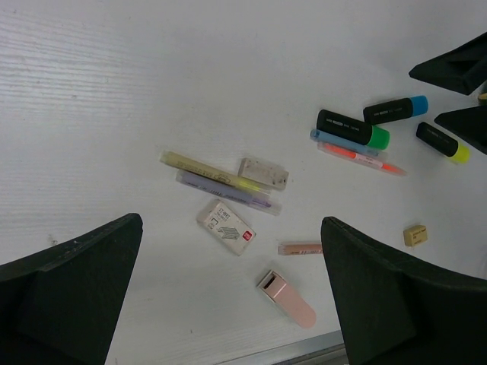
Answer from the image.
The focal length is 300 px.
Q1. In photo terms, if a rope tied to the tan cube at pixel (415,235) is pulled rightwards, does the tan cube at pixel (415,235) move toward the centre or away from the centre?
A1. away from the centre

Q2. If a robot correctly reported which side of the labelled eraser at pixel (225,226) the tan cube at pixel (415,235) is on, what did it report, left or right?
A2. right

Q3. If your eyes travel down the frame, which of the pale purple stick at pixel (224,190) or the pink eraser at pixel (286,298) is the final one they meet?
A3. the pink eraser

